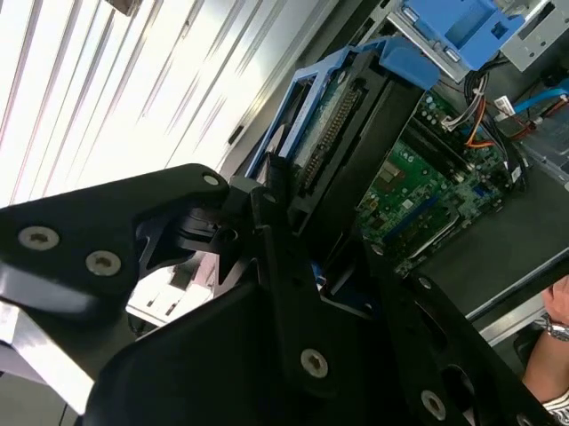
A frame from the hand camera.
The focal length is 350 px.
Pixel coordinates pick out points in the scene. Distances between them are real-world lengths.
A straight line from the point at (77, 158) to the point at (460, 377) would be 57.5 centimeters long.
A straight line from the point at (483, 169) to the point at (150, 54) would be 47.2 centimeters long.
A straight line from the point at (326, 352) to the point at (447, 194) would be 50.4 centimeters long.
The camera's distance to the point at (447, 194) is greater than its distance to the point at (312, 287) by 42.9 centimeters.
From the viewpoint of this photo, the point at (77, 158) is 52.7 centimeters away.
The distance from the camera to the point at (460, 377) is 9.1 centimeters.
